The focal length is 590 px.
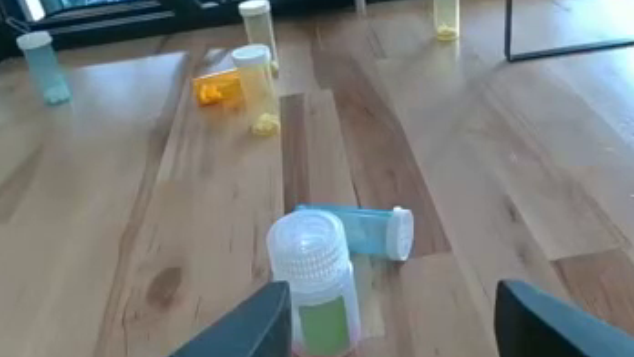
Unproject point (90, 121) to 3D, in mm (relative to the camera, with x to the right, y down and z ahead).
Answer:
(-192, -48, 512)

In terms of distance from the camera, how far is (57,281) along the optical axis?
1.091ft

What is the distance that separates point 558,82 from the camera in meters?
0.454

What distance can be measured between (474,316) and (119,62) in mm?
492

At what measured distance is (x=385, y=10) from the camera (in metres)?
0.657

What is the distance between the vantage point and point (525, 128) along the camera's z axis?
40.2 cm

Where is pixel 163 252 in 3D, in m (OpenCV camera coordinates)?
(-0.088, 0.043, 0.341)

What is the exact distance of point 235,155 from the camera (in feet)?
1.400

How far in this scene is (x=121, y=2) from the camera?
735 mm

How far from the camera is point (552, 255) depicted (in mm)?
290

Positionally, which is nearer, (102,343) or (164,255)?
(102,343)

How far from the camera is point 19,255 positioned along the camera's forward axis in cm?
35.9

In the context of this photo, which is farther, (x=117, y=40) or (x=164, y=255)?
(x=117, y=40)

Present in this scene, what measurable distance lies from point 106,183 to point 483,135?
0.264 m

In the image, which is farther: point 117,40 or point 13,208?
point 117,40

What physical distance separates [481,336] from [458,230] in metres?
0.076

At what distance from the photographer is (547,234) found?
305 mm

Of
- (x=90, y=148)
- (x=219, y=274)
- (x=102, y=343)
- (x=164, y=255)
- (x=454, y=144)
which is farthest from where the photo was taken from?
(x=90, y=148)

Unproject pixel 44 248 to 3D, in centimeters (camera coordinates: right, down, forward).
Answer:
(-16.4, 4.3, 36.1)

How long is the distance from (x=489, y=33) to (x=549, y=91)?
0.138 m

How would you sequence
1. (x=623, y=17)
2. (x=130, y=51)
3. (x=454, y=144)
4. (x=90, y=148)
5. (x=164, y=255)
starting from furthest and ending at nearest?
(x=130, y=51) → (x=623, y=17) → (x=90, y=148) → (x=454, y=144) → (x=164, y=255)

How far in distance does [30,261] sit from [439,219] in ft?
0.788

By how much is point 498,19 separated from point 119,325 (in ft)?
1.534
